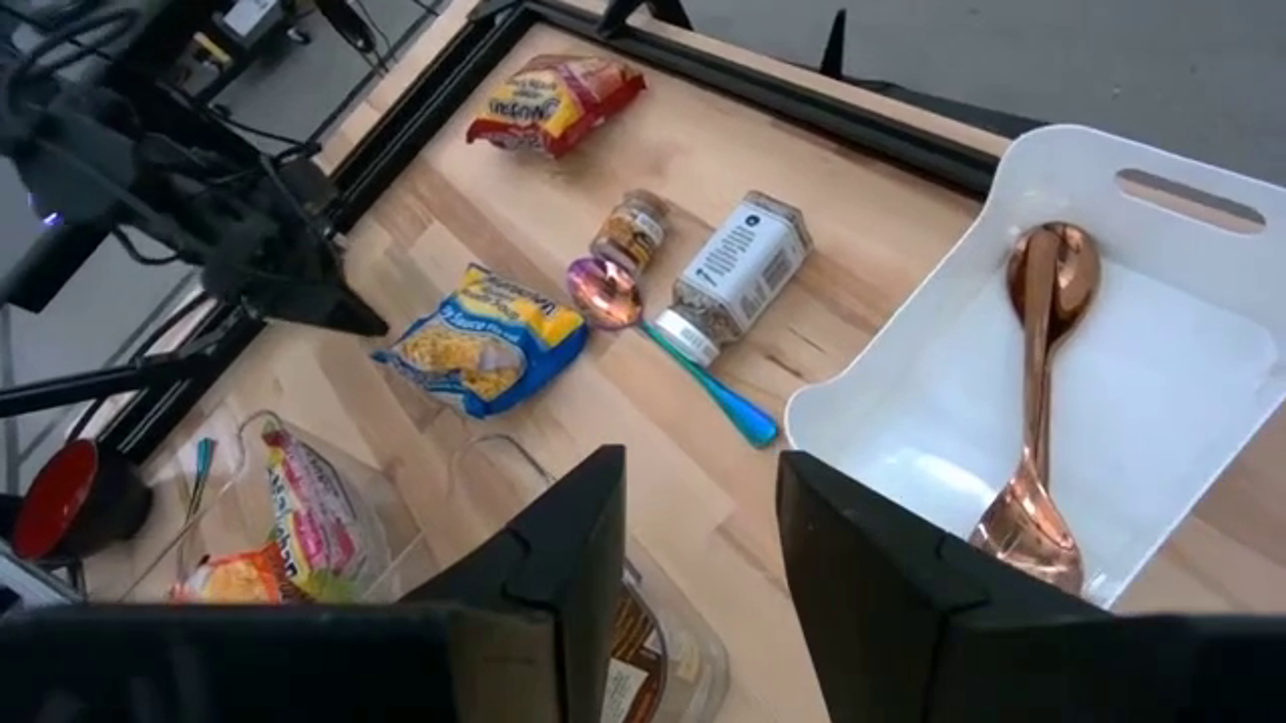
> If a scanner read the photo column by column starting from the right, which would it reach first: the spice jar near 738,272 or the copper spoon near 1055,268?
The copper spoon
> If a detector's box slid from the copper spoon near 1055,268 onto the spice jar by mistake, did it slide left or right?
Left
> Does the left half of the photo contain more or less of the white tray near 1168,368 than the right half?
Less
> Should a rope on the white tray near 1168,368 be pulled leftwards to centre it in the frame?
Yes
